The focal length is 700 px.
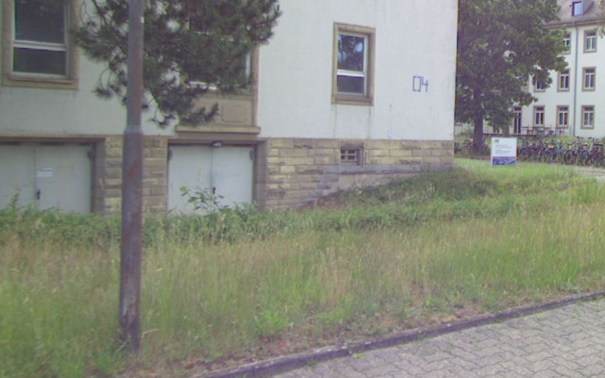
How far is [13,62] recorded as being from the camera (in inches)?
746

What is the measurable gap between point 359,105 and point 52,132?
8407mm

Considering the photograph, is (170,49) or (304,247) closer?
(304,247)

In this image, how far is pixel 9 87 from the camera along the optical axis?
1578 cm

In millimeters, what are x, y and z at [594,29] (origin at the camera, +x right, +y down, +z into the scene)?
(22359, -11762, 50754)

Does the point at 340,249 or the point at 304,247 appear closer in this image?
the point at 304,247

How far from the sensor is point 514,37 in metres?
32.8

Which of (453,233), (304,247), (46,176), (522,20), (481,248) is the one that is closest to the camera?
(304,247)

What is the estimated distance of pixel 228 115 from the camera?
18.4 meters

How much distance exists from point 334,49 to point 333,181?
18.0 feet

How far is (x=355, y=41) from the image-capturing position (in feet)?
78.8

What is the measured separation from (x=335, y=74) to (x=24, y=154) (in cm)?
821

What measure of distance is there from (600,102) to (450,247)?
61430 millimetres

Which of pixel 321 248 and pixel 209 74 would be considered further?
pixel 209 74

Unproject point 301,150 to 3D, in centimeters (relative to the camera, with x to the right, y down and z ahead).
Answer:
(1, -104, 1963)

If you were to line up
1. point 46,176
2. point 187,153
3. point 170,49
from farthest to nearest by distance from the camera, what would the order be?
1. point 187,153
2. point 46,176
3. point 170,49

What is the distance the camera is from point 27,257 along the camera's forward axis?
20.6 ft

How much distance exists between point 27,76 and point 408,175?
1063 centimetres

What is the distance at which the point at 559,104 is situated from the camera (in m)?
65.9

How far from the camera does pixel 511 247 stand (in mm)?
6731

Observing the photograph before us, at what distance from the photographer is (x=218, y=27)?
10241 mm

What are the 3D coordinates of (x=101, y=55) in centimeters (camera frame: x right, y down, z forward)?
(-246, -161, 906)

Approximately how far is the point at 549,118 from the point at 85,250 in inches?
2613
